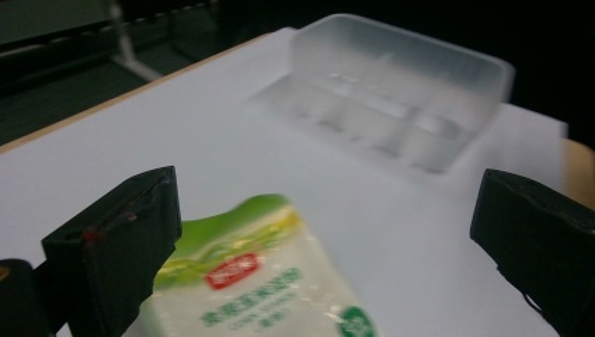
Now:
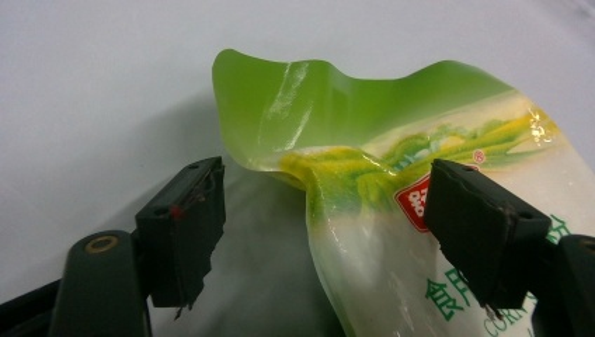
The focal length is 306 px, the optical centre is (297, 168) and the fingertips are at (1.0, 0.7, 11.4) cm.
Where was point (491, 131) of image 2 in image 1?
[266, 230]
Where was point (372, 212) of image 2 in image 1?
[182, 288]
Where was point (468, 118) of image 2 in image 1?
[253, 227]
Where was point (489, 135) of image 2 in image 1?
[264, 233]
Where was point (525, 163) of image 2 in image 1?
[283, 243]
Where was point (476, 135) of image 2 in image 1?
[254, 235]
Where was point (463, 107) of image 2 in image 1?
[252, 222]
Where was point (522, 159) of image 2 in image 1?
[281, 241]
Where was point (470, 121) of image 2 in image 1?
[254, 228]
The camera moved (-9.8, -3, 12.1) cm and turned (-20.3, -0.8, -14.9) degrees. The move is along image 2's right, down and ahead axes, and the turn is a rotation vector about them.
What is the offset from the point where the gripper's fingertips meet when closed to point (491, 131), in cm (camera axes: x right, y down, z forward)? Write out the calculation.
Same point in image 1: (266, 230)
Lens distortion: small
Without the rotation = (266, 230) rotated by (20.3, 0.8, 14.9) degrees = (270, 112)
Parallax in x = 270 - 491 = -221 px
Pixels from centre = 270 - 297 = -27 px
Depth = (focal length * move right - pixels from centre * move ahead) / parallax = (306 * (-9.8) - (-27) * 12.1) / (-221) = (-2998.8 - (-326.7)) / (-221) = -2672.1 / (-221) = 12.1 cm
Right of the camera = (x - centre x) * depth / focal length = (491 - 297) * 12.1 / 306 = 7.7 cm
Down from the camera = (y - centre y) * depth / focal length = (131 - 168) * 12.1 / 306 = -1.5 cm
Offset = (right, down, depth) - fingertips = (7.7, -1.5, 12.1) - (1.0, 0.7, 11.4) = (6.7, -2.2, 0.7) cm
Would the fingertips close on that exact spot? no
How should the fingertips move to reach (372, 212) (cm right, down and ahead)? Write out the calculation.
Same point in image 1: (182, 288)
Lens distortion: small
Without the rotation = (182, 288) rotated by (20.3, 0.8, 14.9) degrees = (181, 144)
Parallax in x = 181 - 372 = -191 px
Pixels from centre = 181 - 297 = -116 px
Depth = (focal length * move right - pixels from centre * move ahead) / parallax = (306 * (-9.8) - (-116) * 12.1) / (-191) = (-2998.8 - (-1403.6)) / (-191) = -1595.2 / (-191) = 8.4 cm
Right of the camera = (x - centre x) * depth / focal length = (372 - 297) * 8.4 / 306 = 2.1 cm
Down from the camera = (y - centre y) * depth / focal length = (212 - 168) * 8.4 / 306 = 1.2 cm
Offset = (right, down, depth) - fingertips = (2.1, 1.2, 8.4) - (1.0, 0.7, 11.4) = (1.1, 0.5, -3.0) cm
Would the fingertips close on that exact spot? maybe
